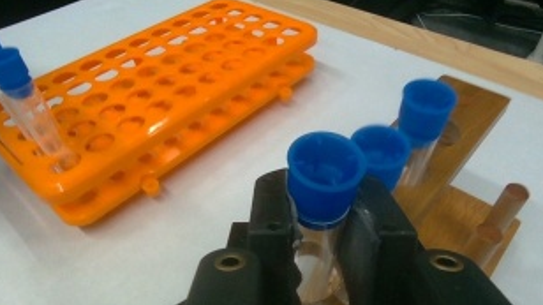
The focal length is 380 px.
Can you estimate how wide the blue cap located at (327, 159) actually is? 1.3 centimeters
How far off is the orange rack located at (147, 99) from the test tube located at (431, 97)? 20.6 centimeters
Which is further off, the test tube located at (431, 97) or the blue cap located at (327, 159)? the test tube
The blue cap located at (327, 159) — real length? 1.9 centimeters
